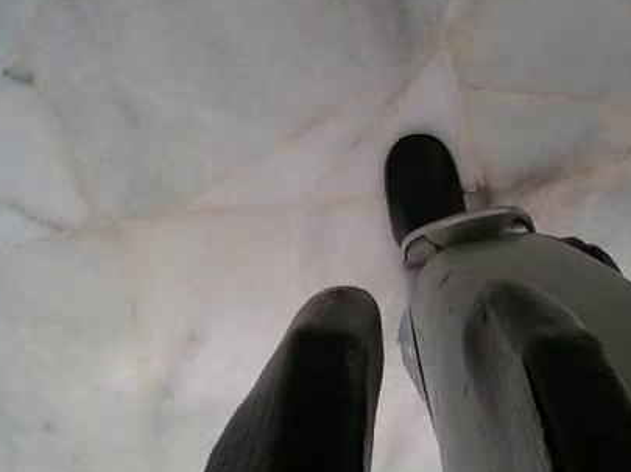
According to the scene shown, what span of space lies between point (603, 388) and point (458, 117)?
571mm

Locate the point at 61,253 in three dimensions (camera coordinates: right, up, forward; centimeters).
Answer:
(-26.5, -1.9, 69.2)

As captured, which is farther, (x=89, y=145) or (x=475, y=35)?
(x=89, y=145)

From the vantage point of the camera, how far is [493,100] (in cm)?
60.4

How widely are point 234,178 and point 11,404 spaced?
0.364m

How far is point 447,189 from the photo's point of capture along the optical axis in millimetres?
599

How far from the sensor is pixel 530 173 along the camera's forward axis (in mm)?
608

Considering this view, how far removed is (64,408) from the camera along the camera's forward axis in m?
0.721

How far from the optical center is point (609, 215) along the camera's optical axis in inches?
23.71

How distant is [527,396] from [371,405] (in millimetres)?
25

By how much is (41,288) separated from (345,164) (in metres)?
0.352

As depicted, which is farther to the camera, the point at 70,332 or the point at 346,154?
the point at 70,332

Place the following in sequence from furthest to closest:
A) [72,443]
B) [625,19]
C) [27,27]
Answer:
[72,443] → [27,27] → [625,19]

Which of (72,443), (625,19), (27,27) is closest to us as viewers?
(625,19)

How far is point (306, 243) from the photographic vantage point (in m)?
0.650

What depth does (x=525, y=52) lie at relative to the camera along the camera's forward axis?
1.951ft

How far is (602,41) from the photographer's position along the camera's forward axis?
58.3 centimetres

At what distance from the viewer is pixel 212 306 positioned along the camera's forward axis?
67.5 cm

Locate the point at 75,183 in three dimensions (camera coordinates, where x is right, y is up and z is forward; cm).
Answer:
(-24.4, 5.3, 67.7)

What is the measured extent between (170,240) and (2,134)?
200 millimetres

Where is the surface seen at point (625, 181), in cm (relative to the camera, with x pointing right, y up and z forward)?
(30.3, 5.4, 59.6)

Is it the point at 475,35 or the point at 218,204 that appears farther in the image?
the point at 218,204

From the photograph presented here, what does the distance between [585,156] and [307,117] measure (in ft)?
0.898
